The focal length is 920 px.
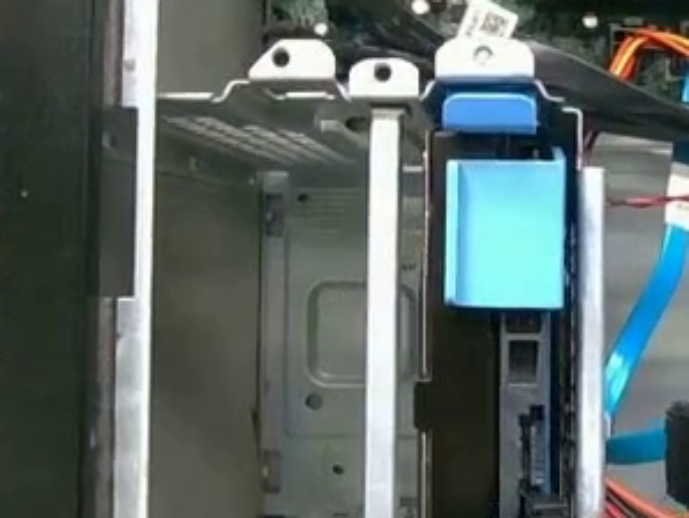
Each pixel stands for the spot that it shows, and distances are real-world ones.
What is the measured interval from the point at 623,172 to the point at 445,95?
0.505ft

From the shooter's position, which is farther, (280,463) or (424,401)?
(280,463)

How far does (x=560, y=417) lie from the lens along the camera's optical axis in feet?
0.56

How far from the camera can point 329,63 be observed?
16.3 cm

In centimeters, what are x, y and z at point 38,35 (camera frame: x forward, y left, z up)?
(15.6, 4.9, 3.6)

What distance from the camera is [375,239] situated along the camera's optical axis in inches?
6.62

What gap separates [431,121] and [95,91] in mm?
58

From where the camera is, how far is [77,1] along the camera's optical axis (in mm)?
156

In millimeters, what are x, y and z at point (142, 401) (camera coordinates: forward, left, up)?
(162, 33, -24)

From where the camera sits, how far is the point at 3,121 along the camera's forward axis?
15.7 cm

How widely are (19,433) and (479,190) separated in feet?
0.28

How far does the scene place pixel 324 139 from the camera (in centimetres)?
23.7

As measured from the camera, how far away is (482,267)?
159 millimetres

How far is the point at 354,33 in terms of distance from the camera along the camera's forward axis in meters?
0.27

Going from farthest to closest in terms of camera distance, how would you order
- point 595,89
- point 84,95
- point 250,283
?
point 250,283 > point 595,89 > point 84,95

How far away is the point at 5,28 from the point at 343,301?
182mm

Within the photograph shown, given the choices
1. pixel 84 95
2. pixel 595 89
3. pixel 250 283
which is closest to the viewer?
pixel 84 95

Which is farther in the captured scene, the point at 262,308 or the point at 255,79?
the point at 262,308

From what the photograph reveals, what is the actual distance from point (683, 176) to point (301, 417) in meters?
0.15

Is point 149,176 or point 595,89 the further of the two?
point 595,89

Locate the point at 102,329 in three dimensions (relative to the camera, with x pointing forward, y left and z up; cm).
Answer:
(16.0, 3.9, -1.1)

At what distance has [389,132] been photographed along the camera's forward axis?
0.17 metres

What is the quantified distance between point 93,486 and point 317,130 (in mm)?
94
